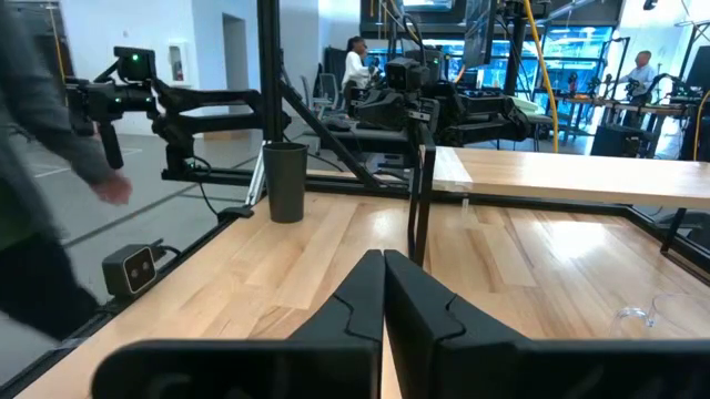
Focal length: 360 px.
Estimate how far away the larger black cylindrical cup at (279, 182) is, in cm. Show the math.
Real span ~ 6.3 cm
Opposite edges: (266, 182), (304, 182)
Span in the image = 304 - 266 = 38 px
Depth = focal length * real span / span in the image = 360 * 6.3 / 38 = 59.7 cm
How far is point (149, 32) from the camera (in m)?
4.219
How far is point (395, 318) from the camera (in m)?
0.086
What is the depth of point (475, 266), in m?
0.506
